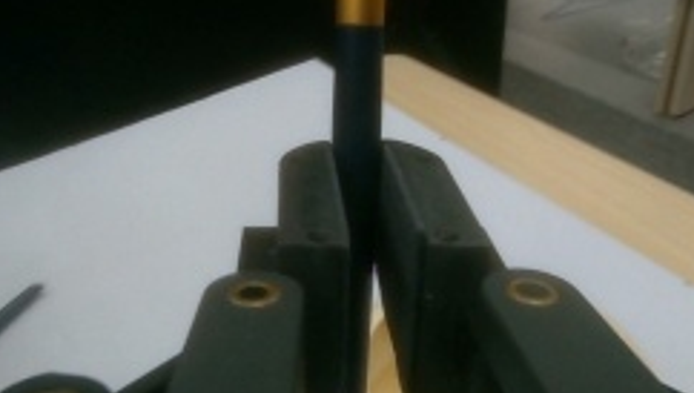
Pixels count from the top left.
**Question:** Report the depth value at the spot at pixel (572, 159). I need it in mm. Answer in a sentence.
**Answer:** In this image, the depth of the spot at pixel (572, 159) is roughly 485 millimeters.

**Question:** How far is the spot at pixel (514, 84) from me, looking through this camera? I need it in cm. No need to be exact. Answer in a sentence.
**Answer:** Relative to the camera, the spot at pixel (514, 84) sits at a depth of 187 centimeters.

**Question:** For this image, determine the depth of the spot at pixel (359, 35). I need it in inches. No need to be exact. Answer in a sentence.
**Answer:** Relative to the camera, the spot at pixel (359, 35) sits at a depth of 4 inches.

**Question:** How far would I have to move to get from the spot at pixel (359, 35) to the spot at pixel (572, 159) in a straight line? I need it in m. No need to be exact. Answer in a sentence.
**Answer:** Going straight from the spot at pixel (359, 35) to the spot at pixel (572, 159) covers 0.43 meters.

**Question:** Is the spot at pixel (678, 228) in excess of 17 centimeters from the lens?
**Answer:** yes

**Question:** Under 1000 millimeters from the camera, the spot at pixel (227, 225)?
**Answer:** yes

